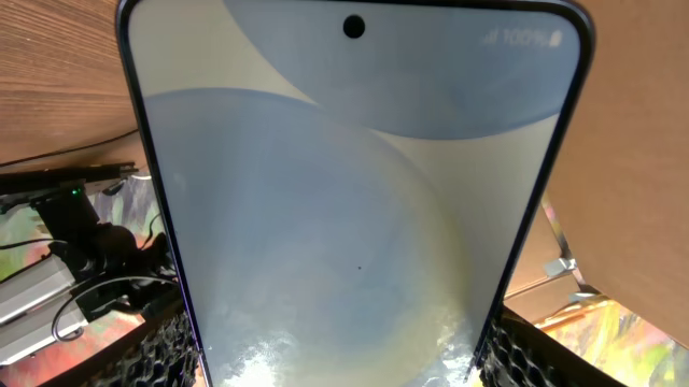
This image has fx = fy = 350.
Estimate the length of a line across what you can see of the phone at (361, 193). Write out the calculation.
Actual size ≈ 7.9 cm
Opposite edges: (157, 193), (540, 193)
Size in the image = 540 - 157 = 383 px
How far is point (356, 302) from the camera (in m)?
0.084
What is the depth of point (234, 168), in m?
0.070
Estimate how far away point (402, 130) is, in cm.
6.5
